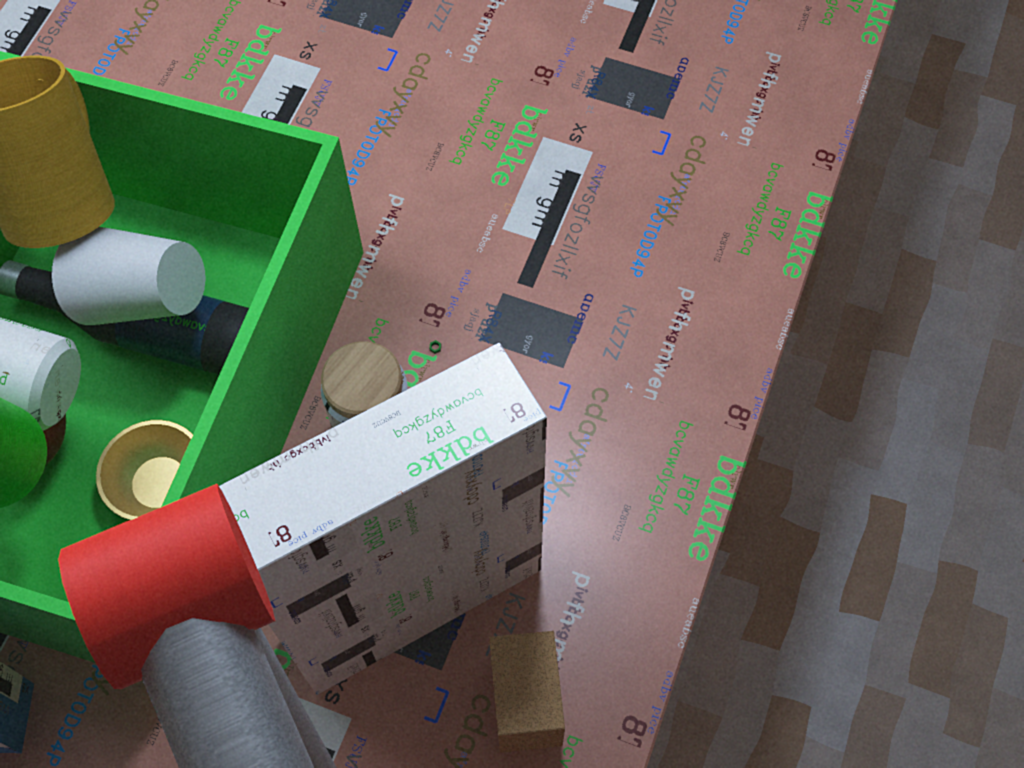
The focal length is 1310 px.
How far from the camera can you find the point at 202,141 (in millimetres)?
1043

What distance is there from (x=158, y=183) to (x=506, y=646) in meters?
0.510

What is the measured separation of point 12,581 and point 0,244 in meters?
0.294

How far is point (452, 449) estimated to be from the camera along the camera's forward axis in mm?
747

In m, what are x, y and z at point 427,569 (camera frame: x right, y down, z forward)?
(-0.056, 0.124, 0.873)

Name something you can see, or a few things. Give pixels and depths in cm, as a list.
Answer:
- box (398, 517): 76.3 cm
- bowl (141, 466): 105.7 cm

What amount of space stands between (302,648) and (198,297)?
29.4 cm

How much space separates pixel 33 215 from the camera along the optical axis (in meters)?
0.960

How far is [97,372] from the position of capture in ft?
3.603

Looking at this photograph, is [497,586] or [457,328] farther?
[457,328]

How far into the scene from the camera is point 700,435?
107.2 centimetres

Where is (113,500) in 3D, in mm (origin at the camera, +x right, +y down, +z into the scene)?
(-312, 91, 1027)

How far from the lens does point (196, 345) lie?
105.0 cm

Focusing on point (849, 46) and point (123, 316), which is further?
point (849, 46)

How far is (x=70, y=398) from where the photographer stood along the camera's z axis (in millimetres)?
993

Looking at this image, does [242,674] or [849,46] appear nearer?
[242,674]

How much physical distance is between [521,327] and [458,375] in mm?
354

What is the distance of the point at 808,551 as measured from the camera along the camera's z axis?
66.01 inches
